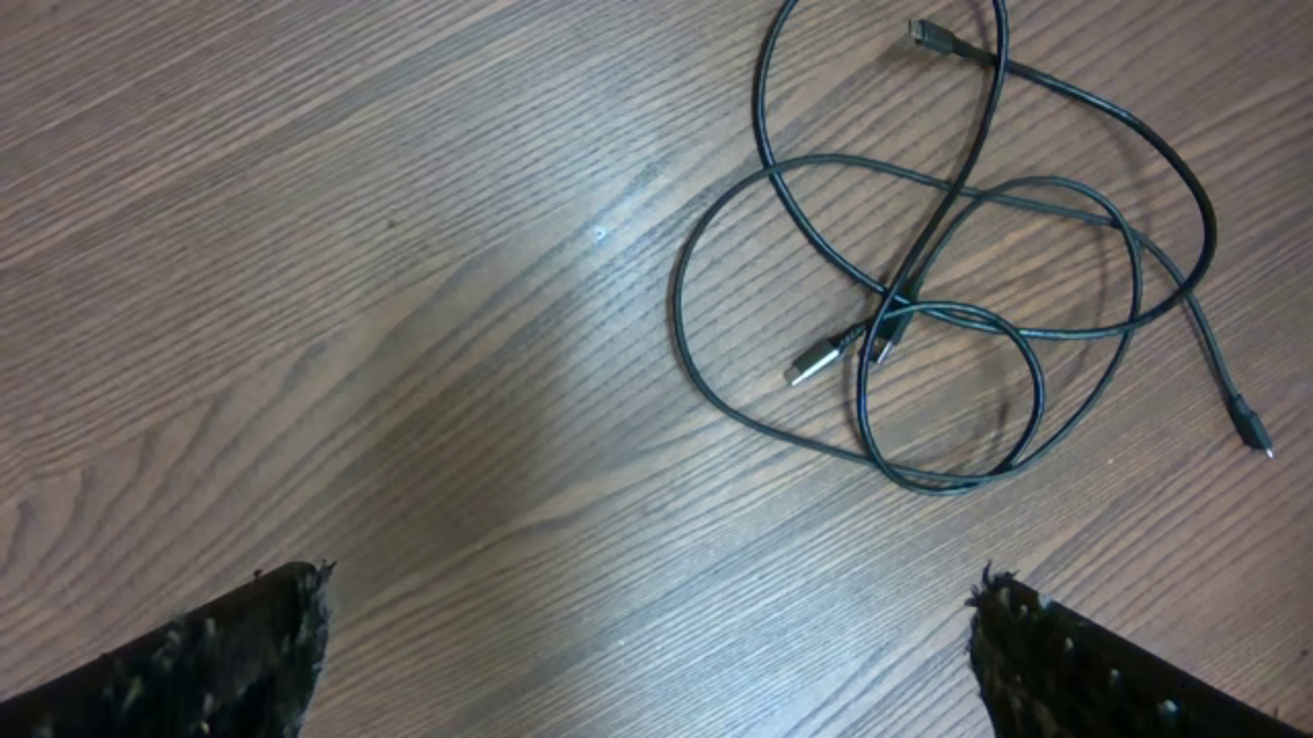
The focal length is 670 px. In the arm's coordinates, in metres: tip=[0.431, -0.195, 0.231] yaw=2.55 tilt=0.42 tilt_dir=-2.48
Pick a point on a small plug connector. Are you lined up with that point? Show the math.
Small plug connector: at (1246, 421)
Spot straight below the gripper: (588, 411)
Offset right in the picture ≈ 0.365 m
Offset up in the picture ≈ -0.005 m
Picture right, in the arm's axes = (cos(yaw), sin(yaw)) = (cos(2.55), sin(2.55)) = (-0.830, 0.558)
Picture up, in the arm's axes = (-sin(yaw), cos(yaw)) = (-0.558, -0.830)
Move = offset right × picture right + offset up × picture up = 0.365 × (-0.830, 0.558) + (-0.005) × (-0.558, -0.830) = (-0.300, 0.208) m
New position = tip + move = (0.431, -0.195) + (-0.300, 0.208) = (0.131, 0.013) m
Distance to move = √((-0.300)² + 0.208²) = 0.365 m
Lined up (within 0.02 m)? 0.365 ≥ 0.02, so no
